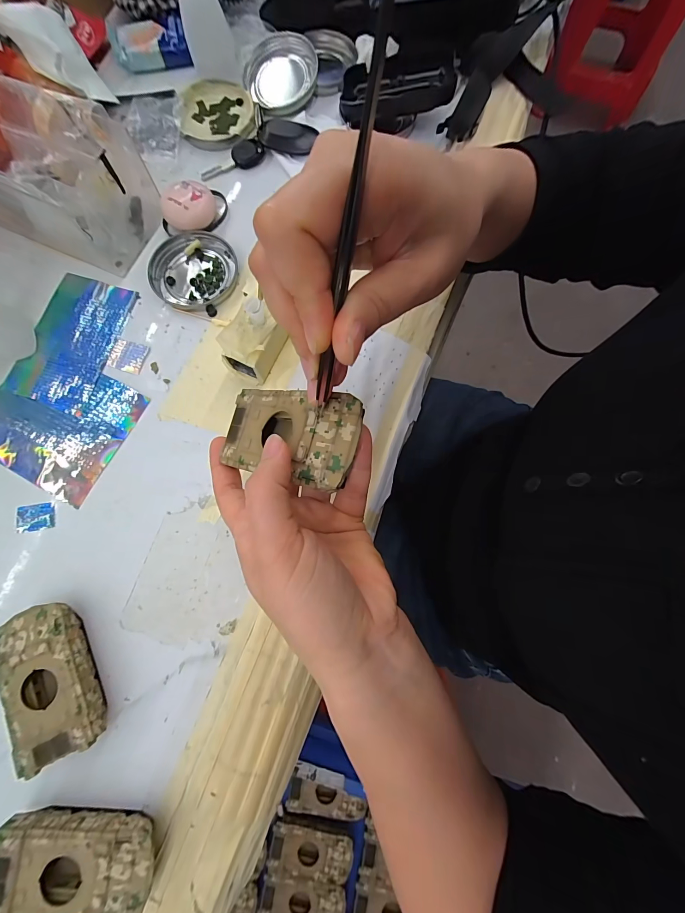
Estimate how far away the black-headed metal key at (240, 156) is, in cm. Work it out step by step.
Opposite edges: (201, 179), (263, 145)
Actual span ≈ 7.1 cm
Span in pixels = √((263 - 201)² + (179 - 145)²) = 71 px
Focal length ≈ 330 px
Depth = focal length · actual span / span in pixels = 330 · 7.1 / 71 = 33.0 cm
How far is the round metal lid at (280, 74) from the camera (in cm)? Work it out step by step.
Opposite edges: (281, 32), (281, 117)
Actual span ≈ 8.9 cm
Span in pixels = 117 - 32 = 85 px
Depth = focal length · actual span / span in pixels = 330 · 8.9 / 85 = 34.6 cm
